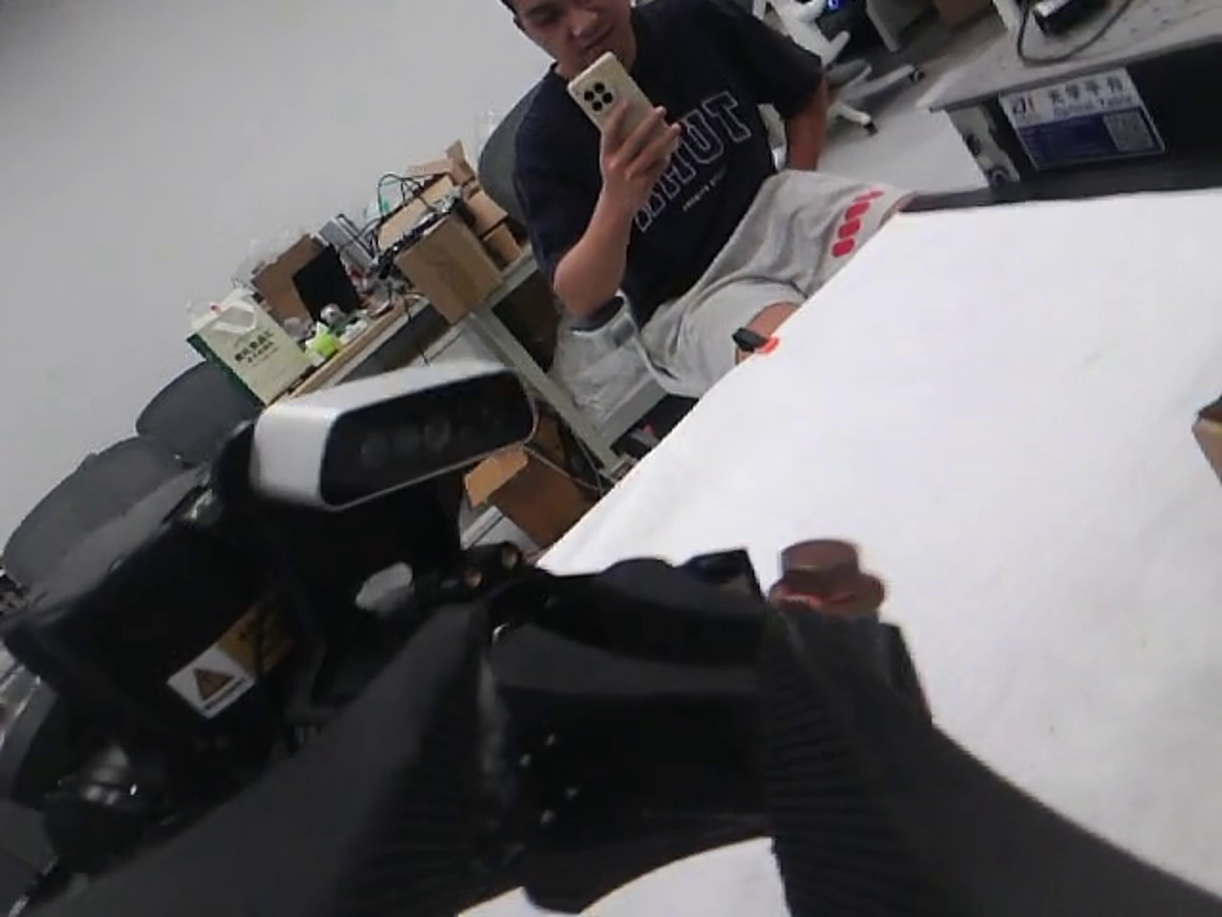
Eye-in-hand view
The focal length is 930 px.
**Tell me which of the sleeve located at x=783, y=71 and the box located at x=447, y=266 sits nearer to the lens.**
the sleeve

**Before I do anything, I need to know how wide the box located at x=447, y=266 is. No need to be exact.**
0.2 meters

